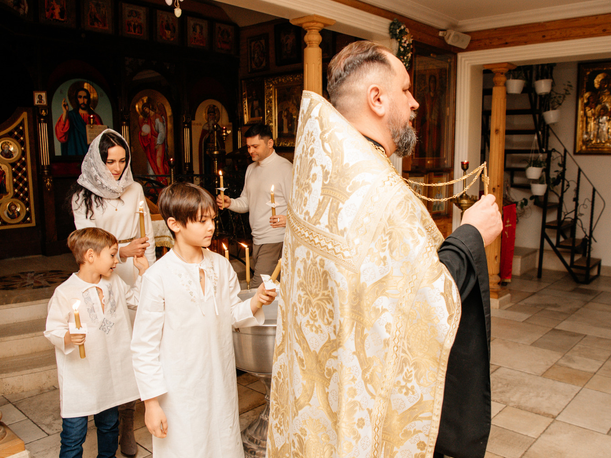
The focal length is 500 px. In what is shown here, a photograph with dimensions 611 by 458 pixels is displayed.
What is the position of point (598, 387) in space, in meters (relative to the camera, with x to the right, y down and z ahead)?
(2.39, 1.29, 4.10)

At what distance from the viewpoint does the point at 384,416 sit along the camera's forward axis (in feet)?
4.07

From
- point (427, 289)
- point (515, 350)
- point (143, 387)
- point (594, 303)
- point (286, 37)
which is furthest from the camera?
point (286, 37)

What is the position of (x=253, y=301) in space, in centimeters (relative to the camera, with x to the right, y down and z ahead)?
(-23, 32, 219)

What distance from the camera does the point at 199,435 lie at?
2003 millimetres

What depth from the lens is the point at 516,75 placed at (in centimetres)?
771

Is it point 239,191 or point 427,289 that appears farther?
point 239,191

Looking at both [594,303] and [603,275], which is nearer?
[594,303]

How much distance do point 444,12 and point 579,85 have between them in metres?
3.80

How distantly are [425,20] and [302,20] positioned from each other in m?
1.87

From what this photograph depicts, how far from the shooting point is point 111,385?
8.36 ft

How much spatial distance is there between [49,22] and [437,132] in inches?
212

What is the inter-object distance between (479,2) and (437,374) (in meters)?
5.22

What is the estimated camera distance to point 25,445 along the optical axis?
305 centimetres

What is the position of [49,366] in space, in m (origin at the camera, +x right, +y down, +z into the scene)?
(-2.02, 1.09, 3.98)

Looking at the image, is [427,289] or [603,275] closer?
[427,289]

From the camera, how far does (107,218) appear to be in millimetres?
2994

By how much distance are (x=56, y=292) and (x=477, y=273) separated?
1.98 m

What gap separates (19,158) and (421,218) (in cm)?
723

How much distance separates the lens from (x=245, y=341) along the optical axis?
242 cm

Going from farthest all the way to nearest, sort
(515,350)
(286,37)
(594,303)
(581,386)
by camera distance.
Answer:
(286,37) > (594,303) > (515,350) > (581,386)

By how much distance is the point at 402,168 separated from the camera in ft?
18.6

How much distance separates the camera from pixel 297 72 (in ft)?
25.6
